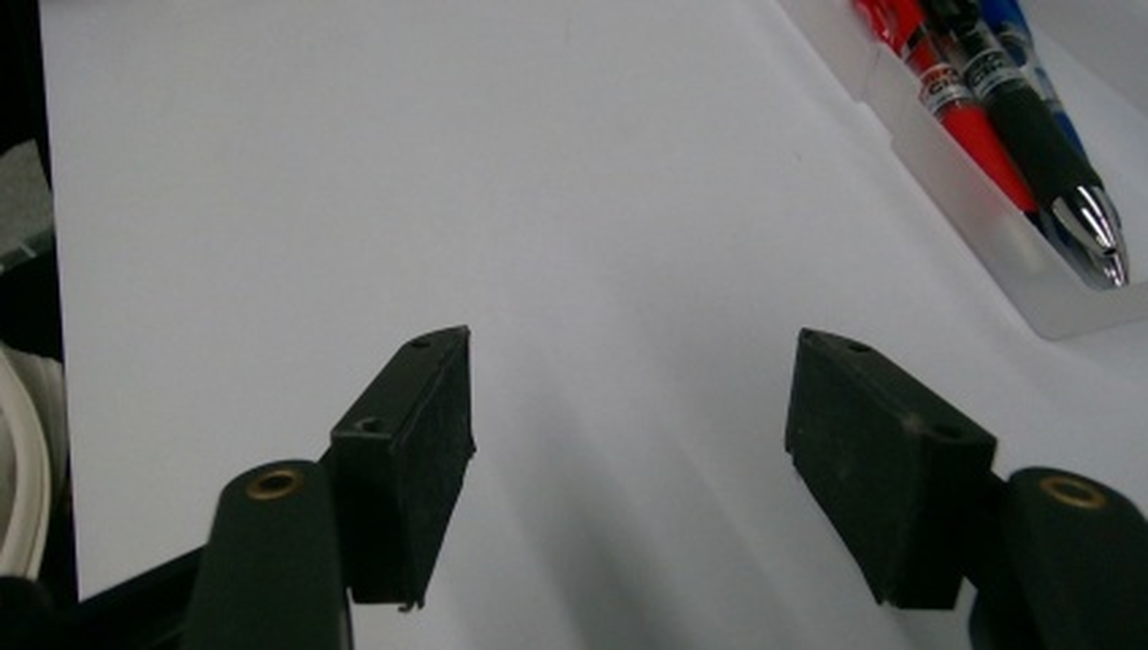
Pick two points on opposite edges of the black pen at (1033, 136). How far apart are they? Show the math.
Physical size ≈ 1.4 cm
Edges: (1010, 153), (1055, 121)
Size in pixels = √((1055 − 1010)² + (153 − 121)²) = 55 px
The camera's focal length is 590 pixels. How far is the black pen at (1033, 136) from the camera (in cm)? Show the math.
Depth = focal length × physical size ÷ size in pixels = 590 × 1.4 ÷ 55 = 15.0 cm
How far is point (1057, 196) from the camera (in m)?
0.137
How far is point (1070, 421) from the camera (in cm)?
12.7
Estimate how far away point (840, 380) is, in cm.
8.3
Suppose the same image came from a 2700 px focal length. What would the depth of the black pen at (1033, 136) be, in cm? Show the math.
Depth = focal length × physical size ÷ size in pixels = 2700 × 1.4 ÷ 55 = 68.7 cm
